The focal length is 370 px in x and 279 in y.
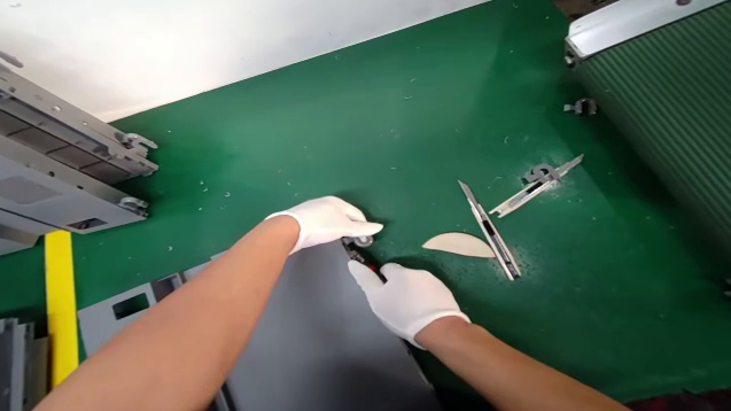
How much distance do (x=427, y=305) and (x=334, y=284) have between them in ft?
0.419

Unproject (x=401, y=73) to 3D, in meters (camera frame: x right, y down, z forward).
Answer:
(0.058, -0.285, 0.556)

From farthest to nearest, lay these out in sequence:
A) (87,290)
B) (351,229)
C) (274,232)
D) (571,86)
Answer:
(87,290), (571,86), (351,229), (274,232)

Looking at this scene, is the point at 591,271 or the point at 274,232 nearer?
the point at 274,232

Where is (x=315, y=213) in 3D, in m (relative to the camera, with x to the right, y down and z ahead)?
(-0.056, 0.009, 0.414)

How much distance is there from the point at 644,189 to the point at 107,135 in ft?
2.548

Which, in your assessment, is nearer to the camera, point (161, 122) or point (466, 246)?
point (466, 246)

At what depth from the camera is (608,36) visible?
37.5 cm

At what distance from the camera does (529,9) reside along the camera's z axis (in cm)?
53.0

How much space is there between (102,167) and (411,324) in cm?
56.2

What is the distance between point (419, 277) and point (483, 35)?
50.0 cm

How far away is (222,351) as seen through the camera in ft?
0.935

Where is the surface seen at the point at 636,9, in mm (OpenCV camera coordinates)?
(298, -284, 359)

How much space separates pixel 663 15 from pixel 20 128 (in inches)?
31.94

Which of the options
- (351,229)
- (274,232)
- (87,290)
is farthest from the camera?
(87,290)

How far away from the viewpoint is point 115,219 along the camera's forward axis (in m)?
0.578

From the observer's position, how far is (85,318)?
58.3cm

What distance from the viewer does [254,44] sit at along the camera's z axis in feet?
1.728

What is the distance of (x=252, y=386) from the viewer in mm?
506

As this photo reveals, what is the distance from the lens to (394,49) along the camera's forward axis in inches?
22.07

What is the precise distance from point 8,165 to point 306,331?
444mm

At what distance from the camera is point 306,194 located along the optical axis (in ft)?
1.837

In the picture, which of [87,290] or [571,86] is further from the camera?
[87,290]
